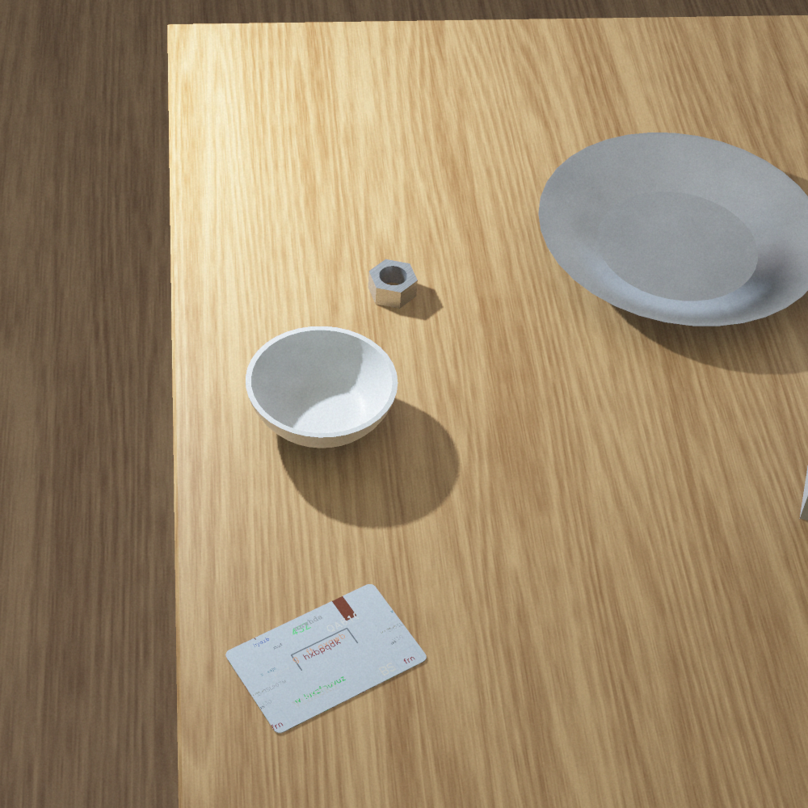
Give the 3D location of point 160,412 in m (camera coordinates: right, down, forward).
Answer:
(-0.257, 0.009, 1.815)

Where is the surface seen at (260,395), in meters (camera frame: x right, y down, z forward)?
(-0.079, -0.005, 0.944)

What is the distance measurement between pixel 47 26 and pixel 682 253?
1.421m

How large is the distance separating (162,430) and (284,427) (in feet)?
2.978

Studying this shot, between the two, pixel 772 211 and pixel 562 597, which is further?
pixel 772 211

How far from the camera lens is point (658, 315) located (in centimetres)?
99.8

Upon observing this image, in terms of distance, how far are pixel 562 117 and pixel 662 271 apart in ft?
0.523

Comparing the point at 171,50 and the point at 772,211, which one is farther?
the point at 171,50

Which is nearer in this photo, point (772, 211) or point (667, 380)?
point (667, 380)

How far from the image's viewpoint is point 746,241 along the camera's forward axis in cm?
106.9

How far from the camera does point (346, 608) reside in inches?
34.23

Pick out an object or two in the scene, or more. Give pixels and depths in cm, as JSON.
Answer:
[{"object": "card", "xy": [325, 658], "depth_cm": 84.9}, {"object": "plate", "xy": [679, 229], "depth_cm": 107.3}]

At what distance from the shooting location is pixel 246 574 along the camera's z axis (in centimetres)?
88.1

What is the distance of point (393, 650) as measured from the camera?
854mm

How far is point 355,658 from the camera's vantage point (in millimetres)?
849

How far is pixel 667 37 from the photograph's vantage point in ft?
3.992

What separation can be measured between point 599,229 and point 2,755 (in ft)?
2.586

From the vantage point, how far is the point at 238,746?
2.670 feet
